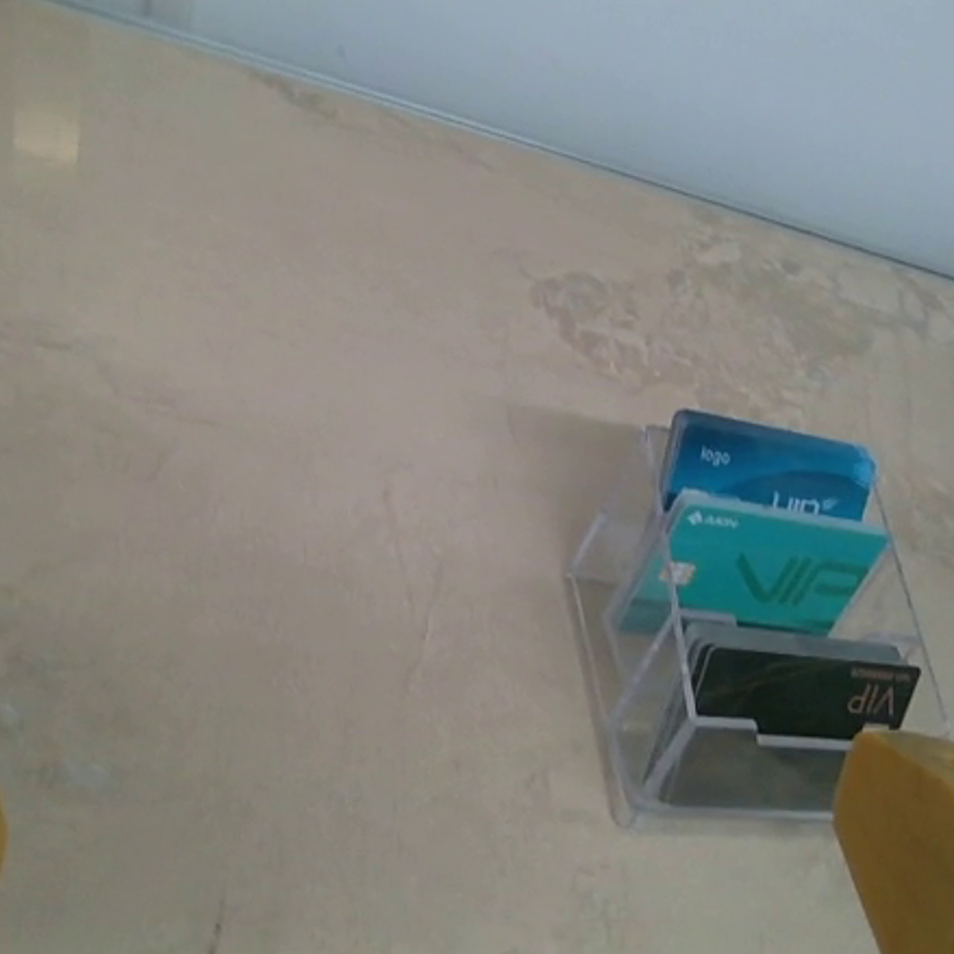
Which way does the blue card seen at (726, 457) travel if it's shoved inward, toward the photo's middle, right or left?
left
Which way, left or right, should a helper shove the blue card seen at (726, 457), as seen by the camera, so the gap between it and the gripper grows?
right
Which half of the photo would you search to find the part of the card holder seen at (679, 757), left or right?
right
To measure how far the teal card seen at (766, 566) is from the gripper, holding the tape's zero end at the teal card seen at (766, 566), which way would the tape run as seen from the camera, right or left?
left
